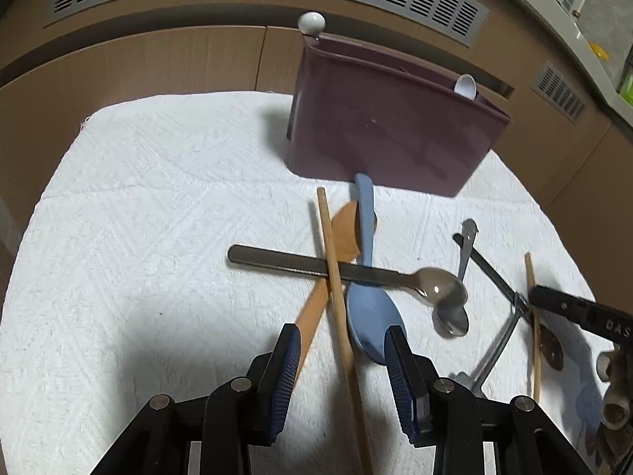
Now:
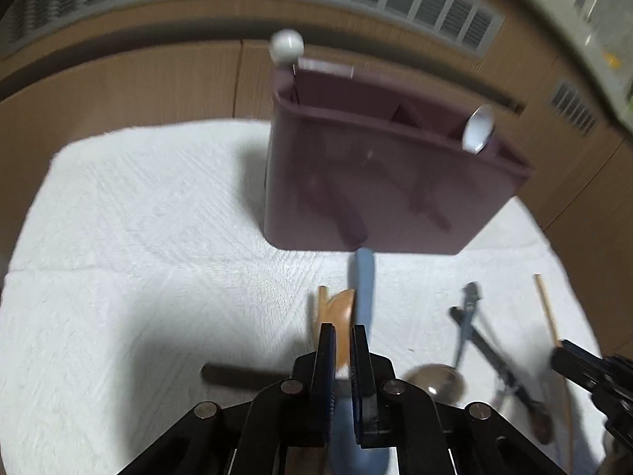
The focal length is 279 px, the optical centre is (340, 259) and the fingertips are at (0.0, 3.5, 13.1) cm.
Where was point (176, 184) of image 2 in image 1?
[209, 132]
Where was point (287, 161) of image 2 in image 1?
[316, 97]
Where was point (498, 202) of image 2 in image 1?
[483, 148]
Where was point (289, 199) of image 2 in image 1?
[312, 135]
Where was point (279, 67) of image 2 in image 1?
[307, 34]
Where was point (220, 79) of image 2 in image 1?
[246, 57]
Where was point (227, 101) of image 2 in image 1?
[250, 76]
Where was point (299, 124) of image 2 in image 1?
[328, 63]
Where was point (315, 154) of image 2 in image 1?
[338, 93]
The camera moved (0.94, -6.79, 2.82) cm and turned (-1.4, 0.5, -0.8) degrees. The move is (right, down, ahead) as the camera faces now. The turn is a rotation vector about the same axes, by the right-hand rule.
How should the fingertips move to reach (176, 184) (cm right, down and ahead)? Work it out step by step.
Same point in image 1: (209, 132)
Lens distortion: too large to triangulate
Depth by eye ≈ 19.3 cm
Right of the camera ≈ -13.4 cm
Down from the camera ≈ -6.1 cm
Offset = (right, down, depth) − fingertips = (-13.4, -6.1, 19.3) − (0.0, 3.5, 13.1) = (-13.4, -9.6, 6.2) cm
Between the fingers? no
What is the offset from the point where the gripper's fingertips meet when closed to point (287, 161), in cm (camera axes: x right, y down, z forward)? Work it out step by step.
Same point in image 1: (316, 97)
Lens distortion: too large to triangulate
Depth by eye ≈ 13.2 cm
Right of the camera ≈ -2.7 cm
Down from the camera ≈ -4.9 cm
Offset = (right, down, depth) − fingertips = (-2.7, -4.9, 13.2) − (0.0, 3.5, 13.1) = (-2.7, -8.4, 0.1) cm
Between the fingers? no
